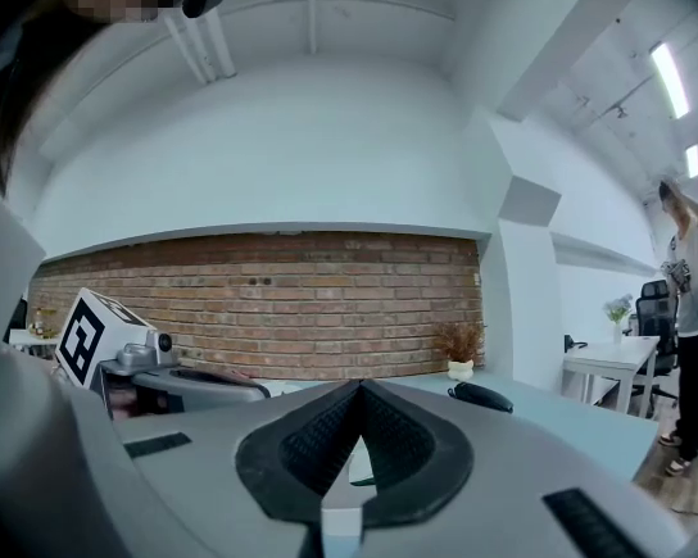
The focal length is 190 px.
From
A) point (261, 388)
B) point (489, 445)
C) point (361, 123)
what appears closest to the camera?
point (489, 445)

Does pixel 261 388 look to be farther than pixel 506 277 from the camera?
No

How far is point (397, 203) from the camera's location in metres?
0.813

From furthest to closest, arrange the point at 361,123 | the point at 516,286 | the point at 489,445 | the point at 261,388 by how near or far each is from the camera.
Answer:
the point at 361,123 → the point at 516,286 → the point at 261,388 → the point at 489,445

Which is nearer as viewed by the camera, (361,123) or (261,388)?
(261,388)

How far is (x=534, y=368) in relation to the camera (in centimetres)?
63.5

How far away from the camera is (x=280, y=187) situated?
80.4 cm

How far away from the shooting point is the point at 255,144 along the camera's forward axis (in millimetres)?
847

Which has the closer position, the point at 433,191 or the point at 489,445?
the point at 489,445

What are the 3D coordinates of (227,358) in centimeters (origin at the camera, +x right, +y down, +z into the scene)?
(-57.4, 36.7, 79.6)

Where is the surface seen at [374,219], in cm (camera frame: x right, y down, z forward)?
(10.4, -24.9, 79.3)

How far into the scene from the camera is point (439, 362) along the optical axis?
82.5cm

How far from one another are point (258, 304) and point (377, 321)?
552 mm

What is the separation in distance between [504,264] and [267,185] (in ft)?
3.760

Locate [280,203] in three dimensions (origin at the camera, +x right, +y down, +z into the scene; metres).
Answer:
(-0.297, -0.326, 0.791)

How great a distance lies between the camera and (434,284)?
0.896 meters

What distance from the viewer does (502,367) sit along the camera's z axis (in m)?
0.703

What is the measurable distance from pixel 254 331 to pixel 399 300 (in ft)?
2.241

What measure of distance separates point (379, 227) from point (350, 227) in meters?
0.124

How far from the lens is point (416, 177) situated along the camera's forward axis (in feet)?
2.775

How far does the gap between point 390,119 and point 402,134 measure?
0.418 ft

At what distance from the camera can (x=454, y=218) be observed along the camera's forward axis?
0.817 meters

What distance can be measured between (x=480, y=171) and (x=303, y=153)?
918mm
